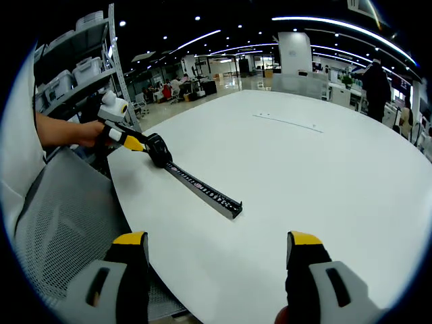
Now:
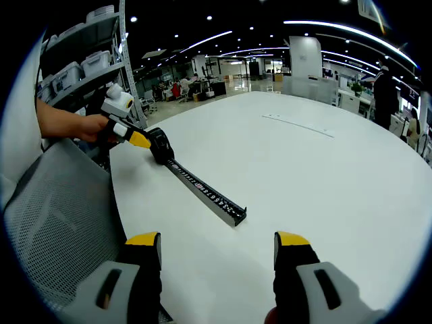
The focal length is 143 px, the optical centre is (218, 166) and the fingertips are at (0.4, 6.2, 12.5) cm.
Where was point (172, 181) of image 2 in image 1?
[172, 182]
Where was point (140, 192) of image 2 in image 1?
[141, 194]
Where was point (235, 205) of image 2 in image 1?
[232, 200]
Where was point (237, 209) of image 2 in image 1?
[234, 204]
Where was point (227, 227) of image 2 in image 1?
[225, 220]
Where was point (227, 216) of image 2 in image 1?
[225, 210]
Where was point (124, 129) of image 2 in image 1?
[118, 134]
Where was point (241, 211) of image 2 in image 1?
[237, 205]
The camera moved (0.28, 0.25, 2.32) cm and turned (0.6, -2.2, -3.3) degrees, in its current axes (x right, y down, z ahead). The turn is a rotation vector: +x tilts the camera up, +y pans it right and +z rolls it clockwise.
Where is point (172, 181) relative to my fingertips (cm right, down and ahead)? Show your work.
Match in image 1: (172, 182)
Lens distortion: small
Corrected for the turn = (172, 182) rotated by (-0.6, 2.2, 3.3) degrees = (177, 181)
Parallax in x = 177 − 172 = 5 px, too small to triangulate
Depth by eye ≈ 29.4 cm
Right of the camera ≈ -9.9 cm
Down from the camera ≈ 3.1 cm
Offset = (right, down, depth) − fingertips = (-9.9, 3.1, 29.4) − (0.4, 6.2, 12.5) = (-10.3, -3.1, 16.9) cm
Is that point where the fingertips would close? no
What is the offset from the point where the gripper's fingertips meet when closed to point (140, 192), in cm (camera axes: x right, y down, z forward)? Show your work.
Match in image 1: (141, 194)
Lens distortion: too large to triangulate
Depth by eye ≈ 28.0 cm
Right of the camera ≈ -17.4 cm
Down from the camera ≈ 5.6 cm
Offset = (right, down, depth) − fingertips = (-17.4, 5.6, 28.0) − (0.4, 6.2, 12.5) = (-17.8, -0.6, 15.5) cm
Is that point where the fingertips would close? no
